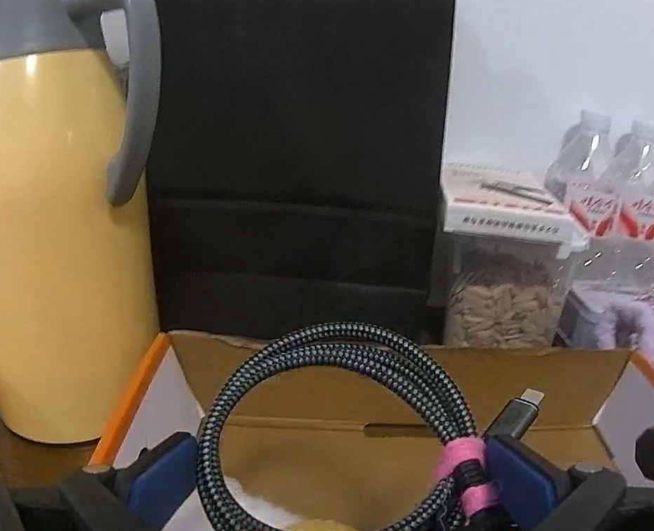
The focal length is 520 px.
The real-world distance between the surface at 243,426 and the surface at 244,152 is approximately 8.2 in.
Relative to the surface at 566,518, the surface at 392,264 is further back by 13.5 in.
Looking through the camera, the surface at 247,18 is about 14.5 in away.
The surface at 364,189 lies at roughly 15.7 in from the camera.
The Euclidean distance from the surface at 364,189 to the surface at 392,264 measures 2.5 in.
